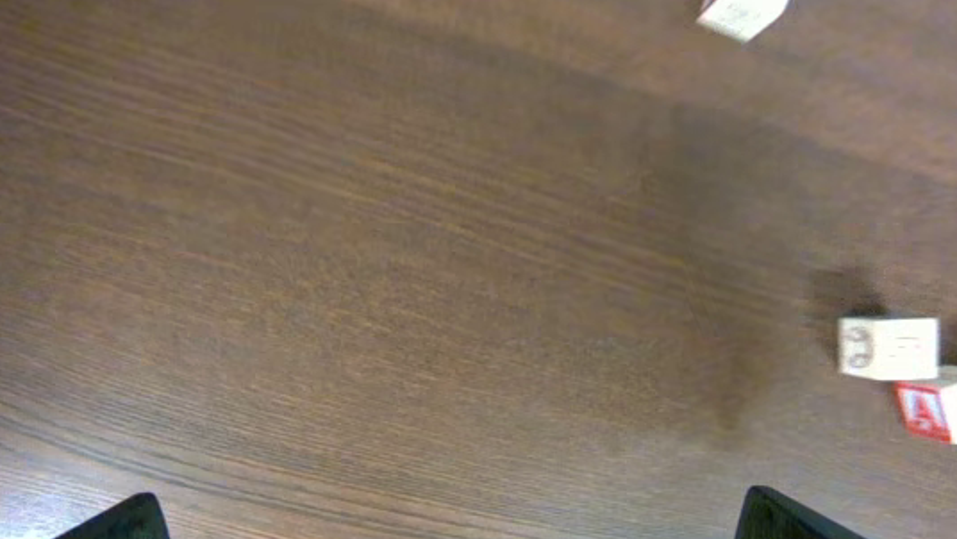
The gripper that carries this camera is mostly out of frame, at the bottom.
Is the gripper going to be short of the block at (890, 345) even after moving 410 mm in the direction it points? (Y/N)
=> N
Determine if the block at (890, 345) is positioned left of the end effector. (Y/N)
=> N
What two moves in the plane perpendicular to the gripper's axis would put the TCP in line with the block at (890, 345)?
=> 217 mm to the right, then 67 mm down
